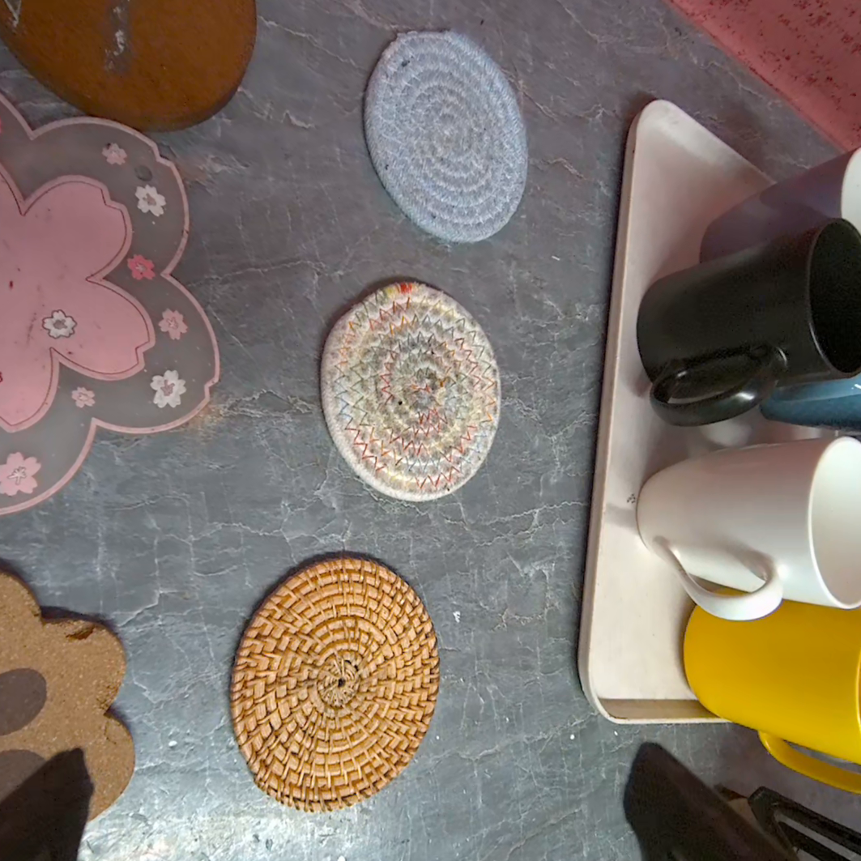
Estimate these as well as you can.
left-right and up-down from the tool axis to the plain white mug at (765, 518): 20.9 cm right / 5.9 cm down.
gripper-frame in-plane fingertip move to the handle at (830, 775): 30.2 cm right / 23.1 cm down.
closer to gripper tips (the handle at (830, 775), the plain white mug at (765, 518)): The plain white mug.
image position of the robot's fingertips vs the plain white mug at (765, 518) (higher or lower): Lower.
